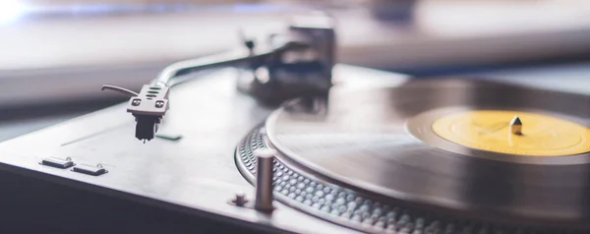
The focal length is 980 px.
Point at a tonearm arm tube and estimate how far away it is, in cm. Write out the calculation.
Pixel: (271, 58)
Edges: (128, 105), (334, 38)
Size in pixels = sqrt((334 - 128)^2 + (105 - 38)^2) = 217 px
Physical size ≈ 14.0 cm
Distance from the camera = focal length * physical size / size in pixels = 980 * 14.0 / 217 = 63.2 cm
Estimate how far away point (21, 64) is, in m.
0.71
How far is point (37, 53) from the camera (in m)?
0.74
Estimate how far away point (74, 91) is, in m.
0.72
